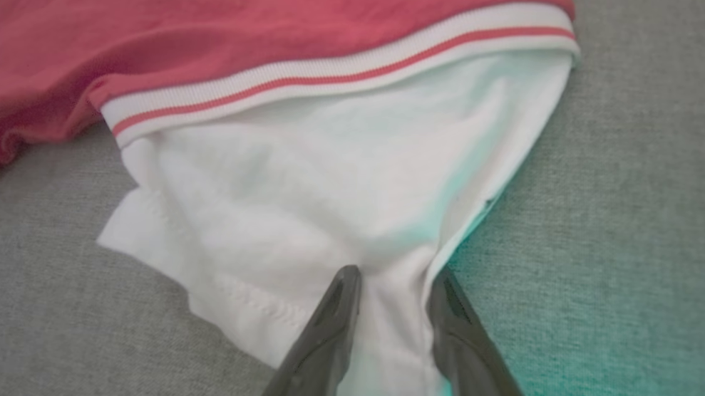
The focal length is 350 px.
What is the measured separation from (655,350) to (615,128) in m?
0.06

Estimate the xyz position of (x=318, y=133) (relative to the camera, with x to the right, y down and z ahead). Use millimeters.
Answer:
(-11, -21, 120)

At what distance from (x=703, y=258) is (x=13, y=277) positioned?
0.746 feet

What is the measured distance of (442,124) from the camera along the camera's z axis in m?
0.11

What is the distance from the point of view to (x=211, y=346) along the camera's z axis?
0.10 m

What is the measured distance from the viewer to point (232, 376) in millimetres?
99

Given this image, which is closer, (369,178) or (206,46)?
(369,178)

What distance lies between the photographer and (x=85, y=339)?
118 millimetres

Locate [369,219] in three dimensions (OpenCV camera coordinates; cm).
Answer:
(0.5, 0.6, 9.8)

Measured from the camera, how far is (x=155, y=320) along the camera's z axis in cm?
11.3

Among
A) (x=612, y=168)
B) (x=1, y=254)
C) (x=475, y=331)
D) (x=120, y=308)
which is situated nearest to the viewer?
(x=475, y=331)

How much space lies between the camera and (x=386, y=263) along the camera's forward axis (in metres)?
0.10

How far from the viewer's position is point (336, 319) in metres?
0.08

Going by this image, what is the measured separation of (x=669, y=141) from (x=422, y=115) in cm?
7.3

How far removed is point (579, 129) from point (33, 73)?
195mm

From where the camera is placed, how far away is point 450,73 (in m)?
0.12

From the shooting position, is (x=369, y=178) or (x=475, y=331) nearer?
(x=475, y=331)

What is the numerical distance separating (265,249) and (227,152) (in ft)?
0.11

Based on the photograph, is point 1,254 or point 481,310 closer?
point 481,310

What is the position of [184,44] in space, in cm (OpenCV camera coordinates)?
(-5.7, -5.2, 13.5)

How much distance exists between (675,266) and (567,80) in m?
0.07

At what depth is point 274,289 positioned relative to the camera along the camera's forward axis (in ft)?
0.33

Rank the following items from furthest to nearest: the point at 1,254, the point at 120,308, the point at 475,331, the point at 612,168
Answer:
the point at 1,254 > the point at 120,308 > the point at 612,168 > the point at 475,331
